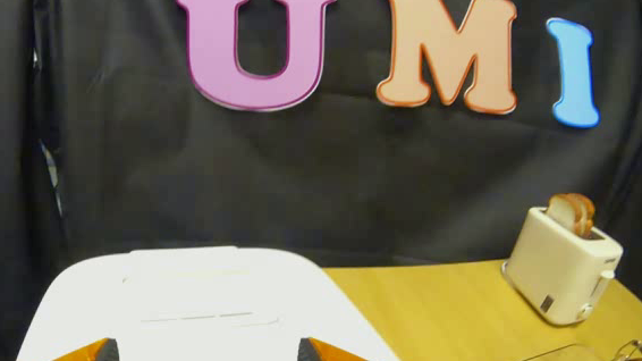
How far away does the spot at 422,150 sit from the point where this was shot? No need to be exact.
71 centimetres.
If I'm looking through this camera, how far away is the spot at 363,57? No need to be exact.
64 centimetres.
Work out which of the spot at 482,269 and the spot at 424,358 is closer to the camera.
The spot at 424,358.
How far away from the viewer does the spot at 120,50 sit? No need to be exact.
56 centimetres.
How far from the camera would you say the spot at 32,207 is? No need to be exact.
52 centimetres.
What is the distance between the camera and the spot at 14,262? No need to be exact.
47 centimetres.
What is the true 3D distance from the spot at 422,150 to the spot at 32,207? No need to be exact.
78 centimetres.
